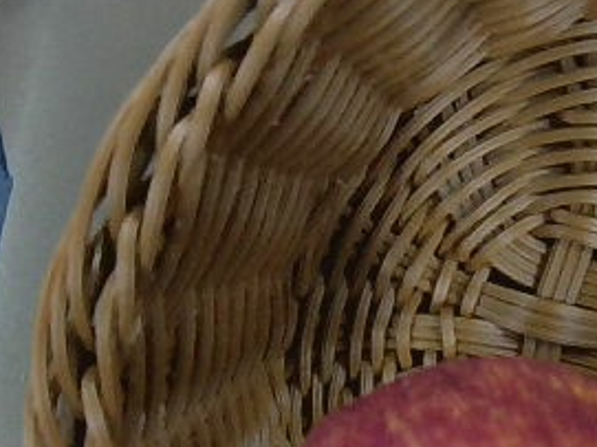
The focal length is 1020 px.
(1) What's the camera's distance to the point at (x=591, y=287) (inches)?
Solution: The point at (x=591, y=287) sits about 8.6 in away.
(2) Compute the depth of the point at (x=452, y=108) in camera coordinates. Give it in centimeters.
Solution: 21.6 cm.
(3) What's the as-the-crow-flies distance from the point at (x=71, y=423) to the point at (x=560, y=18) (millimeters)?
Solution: Best guess: 122 mm.
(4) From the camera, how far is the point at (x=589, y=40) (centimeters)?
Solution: The camera is 21.0 cm from the point at (x=589, y=40).
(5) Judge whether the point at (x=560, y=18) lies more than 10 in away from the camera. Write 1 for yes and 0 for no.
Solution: 0
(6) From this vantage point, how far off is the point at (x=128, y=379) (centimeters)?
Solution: I'd say 17.8 cm.
